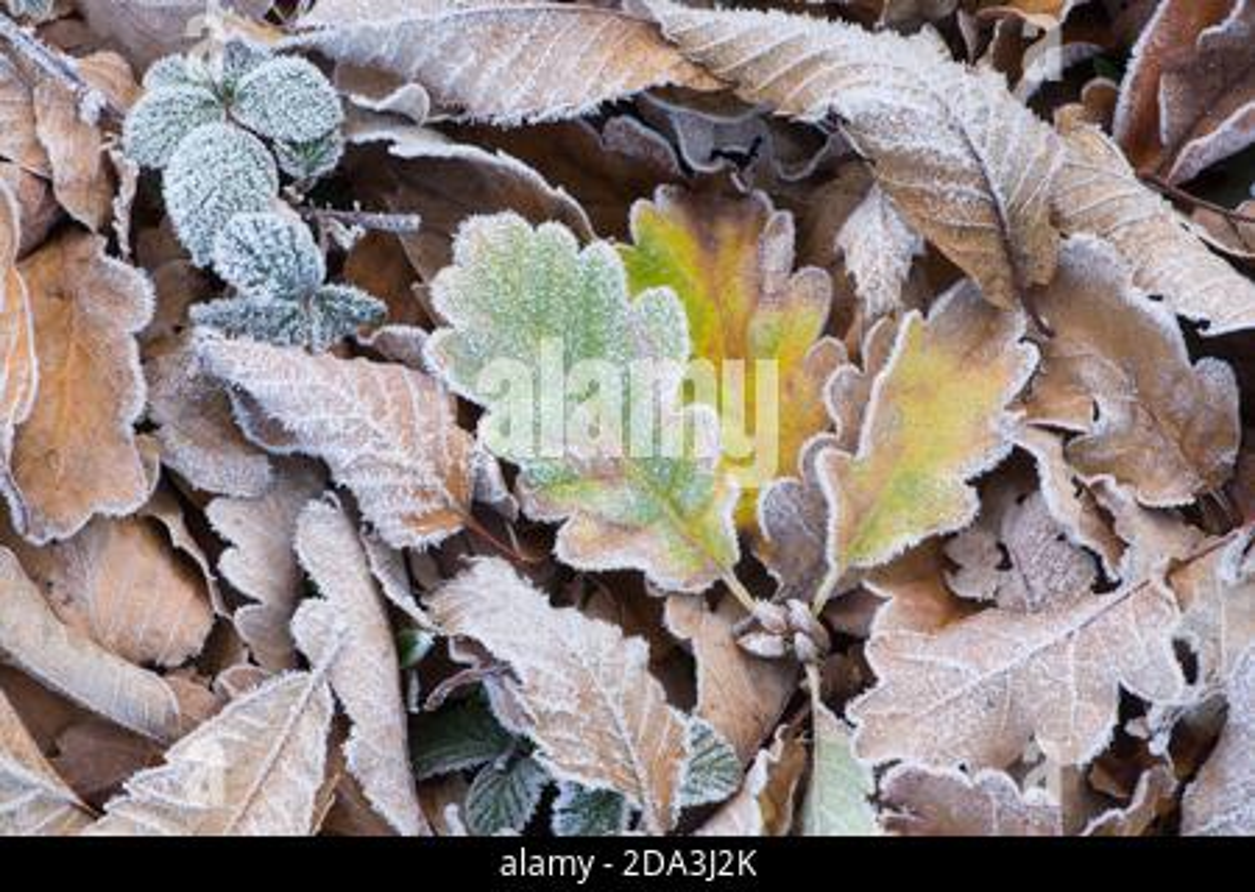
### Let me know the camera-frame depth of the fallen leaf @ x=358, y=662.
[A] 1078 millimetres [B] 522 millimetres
[B]

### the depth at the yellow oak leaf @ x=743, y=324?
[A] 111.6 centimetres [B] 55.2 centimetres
[B]

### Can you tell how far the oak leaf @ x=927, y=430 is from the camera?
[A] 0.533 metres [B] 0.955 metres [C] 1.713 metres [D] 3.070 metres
[A]

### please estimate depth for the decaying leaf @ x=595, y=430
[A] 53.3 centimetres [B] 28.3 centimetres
[A]

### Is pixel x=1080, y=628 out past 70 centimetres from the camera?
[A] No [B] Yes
[A]

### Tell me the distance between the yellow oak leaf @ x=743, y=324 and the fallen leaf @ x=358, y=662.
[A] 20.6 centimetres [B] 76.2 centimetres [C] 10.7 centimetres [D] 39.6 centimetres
[C]

